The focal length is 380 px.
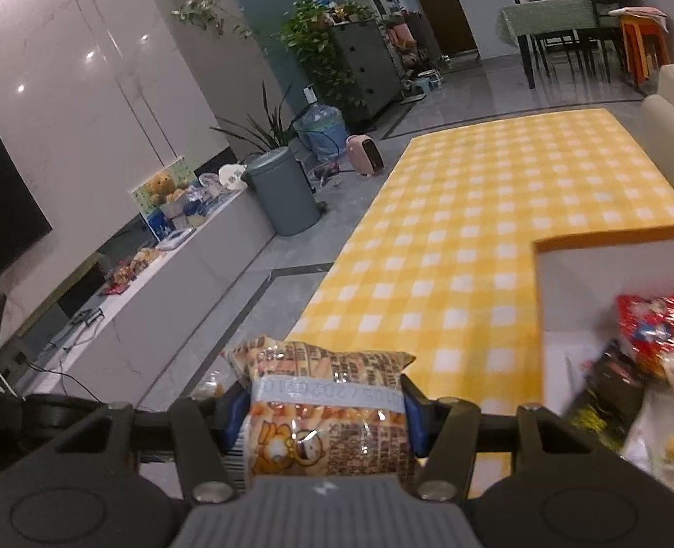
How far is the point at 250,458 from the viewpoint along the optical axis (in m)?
0.09

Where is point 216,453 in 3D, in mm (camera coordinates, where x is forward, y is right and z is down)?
(64, -23, 34)

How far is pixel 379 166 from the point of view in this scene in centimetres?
203.8

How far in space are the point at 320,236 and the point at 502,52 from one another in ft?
13.09

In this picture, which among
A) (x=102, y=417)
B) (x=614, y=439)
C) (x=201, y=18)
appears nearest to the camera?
(x=102, y=417)

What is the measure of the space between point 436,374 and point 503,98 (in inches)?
117.18

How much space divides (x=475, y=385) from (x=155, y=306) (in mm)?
1300

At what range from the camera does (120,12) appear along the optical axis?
4.543 ft

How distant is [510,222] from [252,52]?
236.6 cm

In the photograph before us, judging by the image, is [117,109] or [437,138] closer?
[437,138]

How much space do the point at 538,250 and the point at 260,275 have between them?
1.43 metres

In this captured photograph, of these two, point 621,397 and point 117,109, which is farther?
point 117,109

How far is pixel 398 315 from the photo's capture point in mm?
447

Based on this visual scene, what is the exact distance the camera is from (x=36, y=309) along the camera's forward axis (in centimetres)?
113.9

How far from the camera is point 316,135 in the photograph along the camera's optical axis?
99.59 inches

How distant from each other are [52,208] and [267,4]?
7.335 ft

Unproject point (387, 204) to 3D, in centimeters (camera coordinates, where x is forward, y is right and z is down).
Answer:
(71.5, 9.7, -13.3)

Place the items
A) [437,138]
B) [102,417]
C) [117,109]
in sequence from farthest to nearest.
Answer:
[117,109] → [437,138] → [102,417]

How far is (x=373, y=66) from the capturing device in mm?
3134

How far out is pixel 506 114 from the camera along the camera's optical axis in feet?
7.38

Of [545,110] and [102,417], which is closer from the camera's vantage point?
[102,417]

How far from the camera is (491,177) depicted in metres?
0.64

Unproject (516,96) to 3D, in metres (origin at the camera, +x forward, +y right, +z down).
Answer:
(2.520, 1.410, -1.398)
